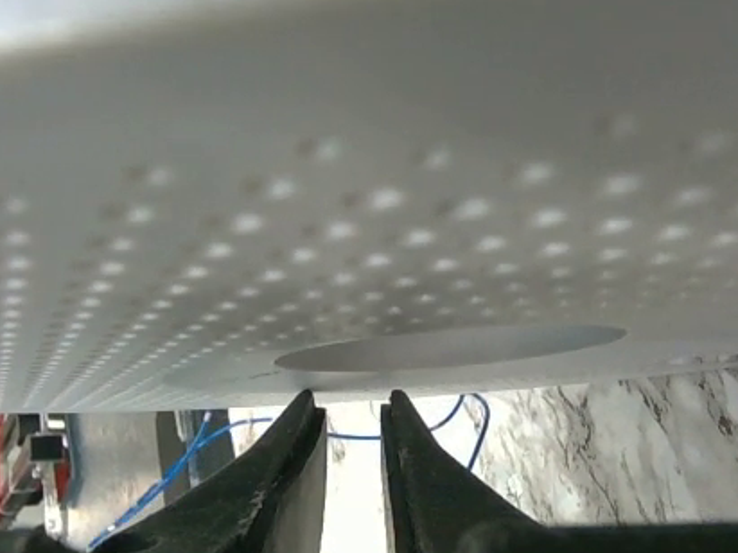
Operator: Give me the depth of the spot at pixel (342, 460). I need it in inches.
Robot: 12.6 inches
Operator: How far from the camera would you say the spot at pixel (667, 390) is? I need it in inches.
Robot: 7.5 inches
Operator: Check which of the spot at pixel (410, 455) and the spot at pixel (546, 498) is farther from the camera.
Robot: The spot at pixel (546, 498)
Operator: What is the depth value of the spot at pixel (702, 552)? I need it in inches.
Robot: 1.3 inches
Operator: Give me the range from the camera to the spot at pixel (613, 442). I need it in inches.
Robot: 8.0 inches
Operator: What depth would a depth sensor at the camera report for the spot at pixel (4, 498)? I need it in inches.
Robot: 38.2 inches
